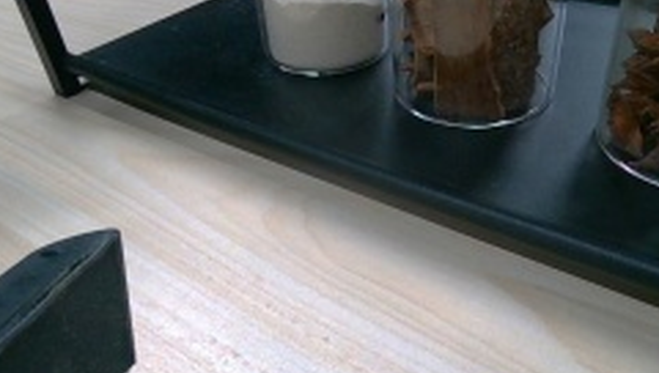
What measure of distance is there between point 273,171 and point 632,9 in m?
0.13

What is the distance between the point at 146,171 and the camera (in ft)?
0.77

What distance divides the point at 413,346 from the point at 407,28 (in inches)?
4.62

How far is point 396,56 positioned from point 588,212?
95 millimetres

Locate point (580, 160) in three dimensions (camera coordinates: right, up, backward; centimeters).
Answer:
(8.6, 0.9, -20.0)

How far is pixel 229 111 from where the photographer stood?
0.25 meters

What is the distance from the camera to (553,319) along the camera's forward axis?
15.9 centimetres

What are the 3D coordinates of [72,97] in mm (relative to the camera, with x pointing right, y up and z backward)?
(-124, 43, -293)

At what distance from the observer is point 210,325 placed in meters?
0.17

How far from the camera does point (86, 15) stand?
0.39 metres

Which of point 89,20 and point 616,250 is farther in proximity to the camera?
point 89,20

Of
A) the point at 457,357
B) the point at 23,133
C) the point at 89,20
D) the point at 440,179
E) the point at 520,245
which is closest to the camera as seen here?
the point at 457,357

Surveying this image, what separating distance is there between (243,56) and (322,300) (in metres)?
0.16

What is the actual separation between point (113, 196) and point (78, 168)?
0.094ft

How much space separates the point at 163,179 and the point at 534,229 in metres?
0.14

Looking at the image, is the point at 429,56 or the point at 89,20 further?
the point at 89,20

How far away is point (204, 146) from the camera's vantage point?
247 mm

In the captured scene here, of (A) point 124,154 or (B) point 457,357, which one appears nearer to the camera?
(B) point 457,357

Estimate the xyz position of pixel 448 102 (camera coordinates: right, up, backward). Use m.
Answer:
(0.045, 0.031, -0.221)

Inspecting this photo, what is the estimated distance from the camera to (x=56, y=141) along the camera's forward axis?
26.0cm

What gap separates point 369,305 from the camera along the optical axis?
16.9cm

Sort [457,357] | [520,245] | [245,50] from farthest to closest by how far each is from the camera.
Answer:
[245,50]
[520,245]
[457,357]

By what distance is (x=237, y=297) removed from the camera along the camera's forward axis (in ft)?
0.58
